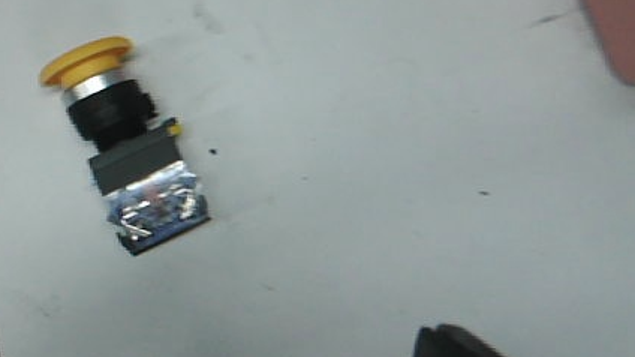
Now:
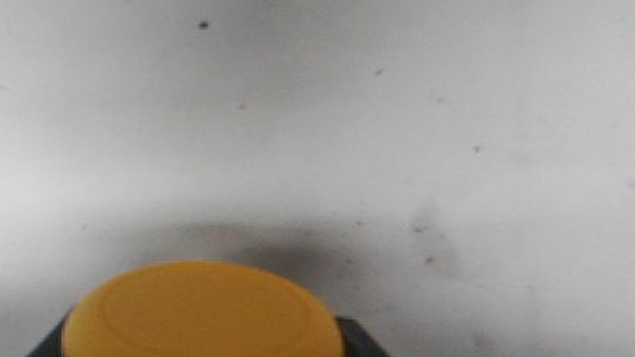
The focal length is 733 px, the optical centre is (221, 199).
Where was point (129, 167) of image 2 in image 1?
[70, 17]
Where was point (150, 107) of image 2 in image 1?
out of view
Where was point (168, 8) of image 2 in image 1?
out of view
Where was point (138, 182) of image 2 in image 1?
[76, 23]
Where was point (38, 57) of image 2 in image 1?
out of view
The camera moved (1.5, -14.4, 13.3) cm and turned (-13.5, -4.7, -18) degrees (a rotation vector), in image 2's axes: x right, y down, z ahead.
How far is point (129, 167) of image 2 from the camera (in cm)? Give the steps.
Match in image 1: (70, 17)
Lens distortion: small
With the camera's turn undone = (70, 17) rotated by (13.5, 4.7, 18) degrees = (217, -209)
Shift in y = -209 - 167 = -376 px
Pixels from centre = -209 - 199 = -408 px
Depth = (focal length × move down - pixels from centre × move ahead) / shift = (733 × (-14.4) - (-408) × 13.3) / (-376) = (-10555.2 - (-5426.4)) / (-376) = -5128.8 / (-376) = 13.6 cm
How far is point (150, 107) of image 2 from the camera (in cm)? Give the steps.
Match in image 1: out of view, so can't triangulate
Estimated depth ≈ 13.5 cm
